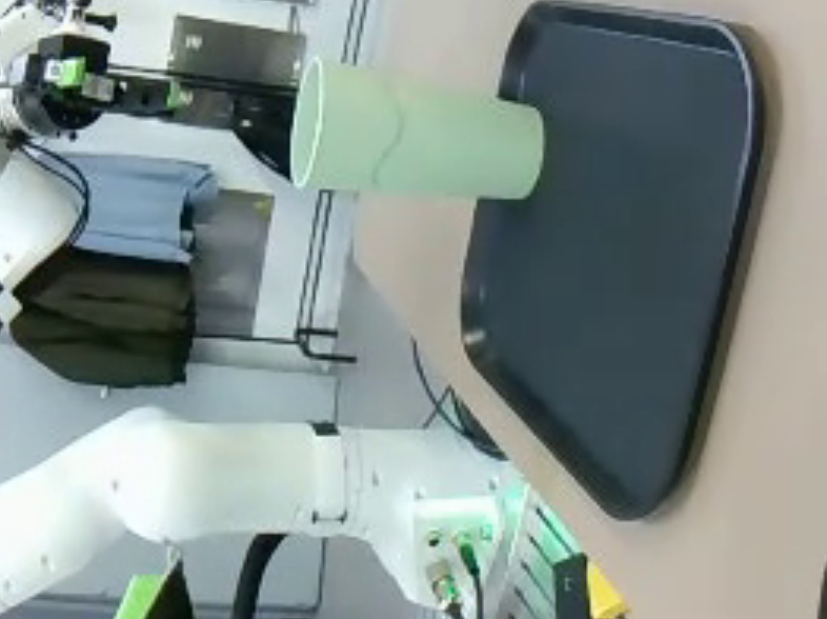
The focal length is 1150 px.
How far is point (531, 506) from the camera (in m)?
1.056
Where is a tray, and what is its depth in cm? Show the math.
Position in the image: (594, 295)
Edges: (563, 464), (652, 14)
Apparent span = √((652 - 563)² + (464 - 14)²) = 459 px
Real span ≈ 26.3 cm
Distance = focal length × real span / apparent span = 1150 × 26.3 / 459 = 65.9 cm
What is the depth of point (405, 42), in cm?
111.9
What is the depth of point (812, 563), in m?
0.458
